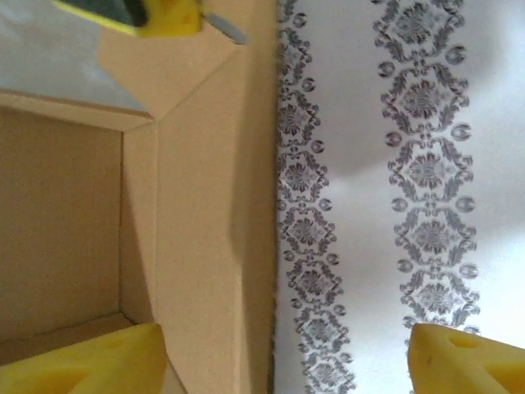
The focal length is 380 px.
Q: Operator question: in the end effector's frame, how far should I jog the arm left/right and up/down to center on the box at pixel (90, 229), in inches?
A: 5.7 inches to the left and 2.7 inches down
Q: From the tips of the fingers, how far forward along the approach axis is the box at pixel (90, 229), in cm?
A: 17.1 centimeters
